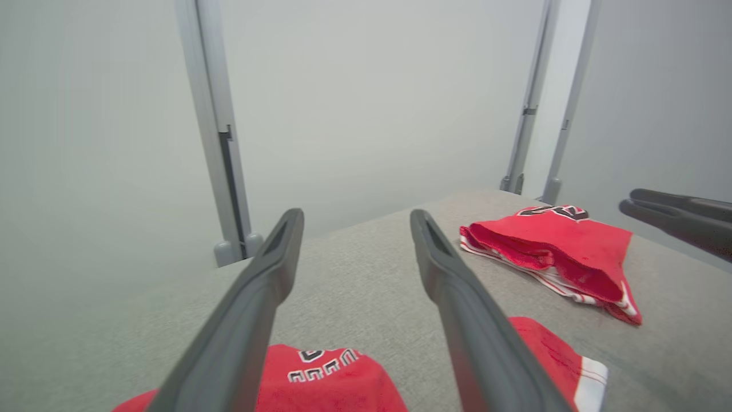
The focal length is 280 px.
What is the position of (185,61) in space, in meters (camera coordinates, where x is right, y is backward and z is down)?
(-0.320, -0.486, -0.247)

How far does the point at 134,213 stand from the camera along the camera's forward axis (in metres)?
0.524

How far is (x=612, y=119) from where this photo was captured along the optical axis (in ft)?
2.802

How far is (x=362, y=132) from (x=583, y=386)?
0.639 metres

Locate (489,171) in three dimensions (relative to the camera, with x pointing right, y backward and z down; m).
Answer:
(0.491, -1.100, -0.110)

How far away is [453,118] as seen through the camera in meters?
0.888

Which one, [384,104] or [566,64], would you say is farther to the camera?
[566,64]

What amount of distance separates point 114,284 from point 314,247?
1.518 ft

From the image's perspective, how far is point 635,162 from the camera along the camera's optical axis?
830mm

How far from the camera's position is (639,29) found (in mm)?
737

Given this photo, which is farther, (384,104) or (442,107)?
(442,107)

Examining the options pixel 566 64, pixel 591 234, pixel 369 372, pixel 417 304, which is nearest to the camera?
pixel 369 372

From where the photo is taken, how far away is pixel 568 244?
34.0 cm

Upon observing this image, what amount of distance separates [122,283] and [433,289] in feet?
2.339

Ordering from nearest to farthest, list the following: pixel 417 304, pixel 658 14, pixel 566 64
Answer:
pixel 417 304 → pixel 658 14 → pixel 566 64

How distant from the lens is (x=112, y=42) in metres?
0.422

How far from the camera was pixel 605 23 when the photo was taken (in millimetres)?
800

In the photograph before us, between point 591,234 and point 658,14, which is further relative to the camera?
point 658,14

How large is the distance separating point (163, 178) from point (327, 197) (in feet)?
1.193

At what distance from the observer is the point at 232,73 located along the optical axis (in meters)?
0.532

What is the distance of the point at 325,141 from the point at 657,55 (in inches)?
37.10

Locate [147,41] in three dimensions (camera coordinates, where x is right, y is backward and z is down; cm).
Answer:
(-36.2, -44.6, -26.4)

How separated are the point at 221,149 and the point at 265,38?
24.0 cm
